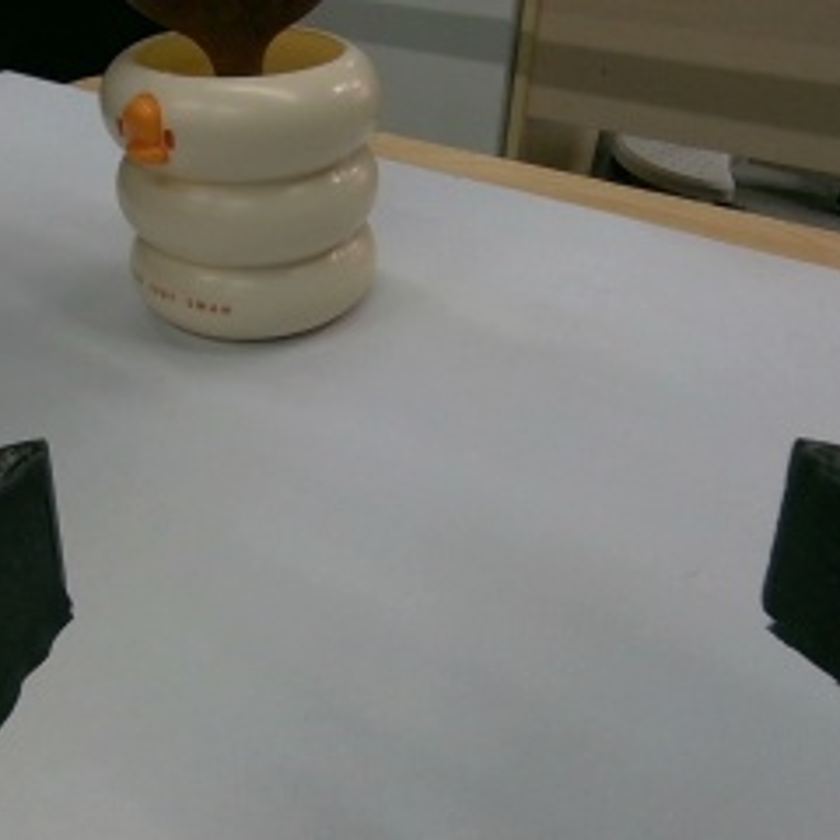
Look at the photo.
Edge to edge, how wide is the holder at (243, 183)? 0.096 m.
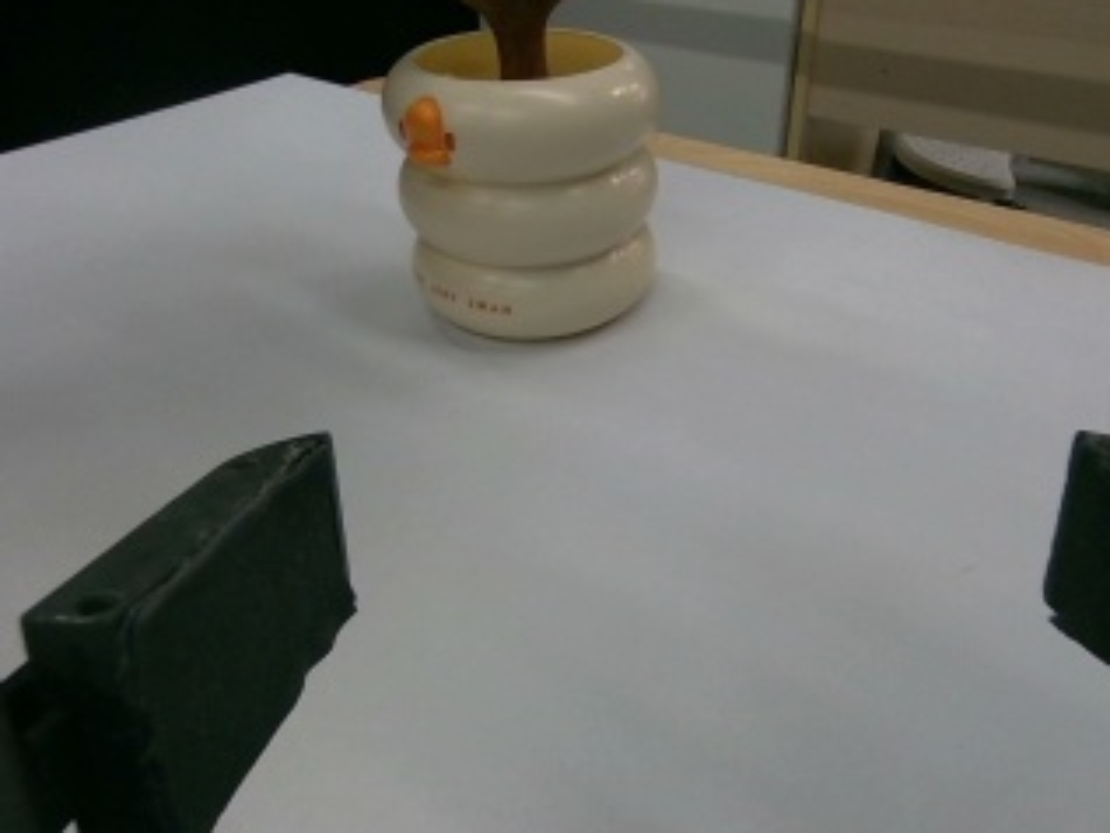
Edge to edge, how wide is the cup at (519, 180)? 0.096 m.
